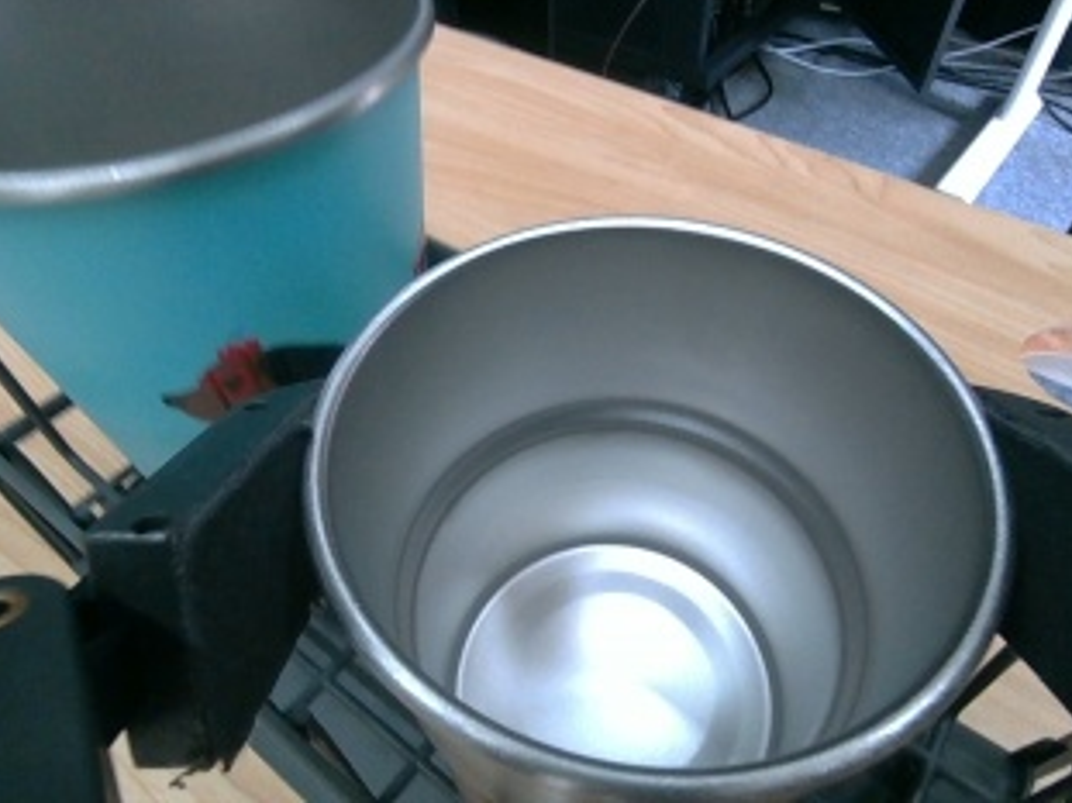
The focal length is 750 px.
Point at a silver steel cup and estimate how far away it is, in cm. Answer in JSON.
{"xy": [660, 546], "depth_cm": 13.3}
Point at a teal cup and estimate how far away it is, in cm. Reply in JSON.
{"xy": [156, 236], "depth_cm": 9.0}
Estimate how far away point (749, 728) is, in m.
0.12
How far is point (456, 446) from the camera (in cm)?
11.0
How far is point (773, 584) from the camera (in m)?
0.12
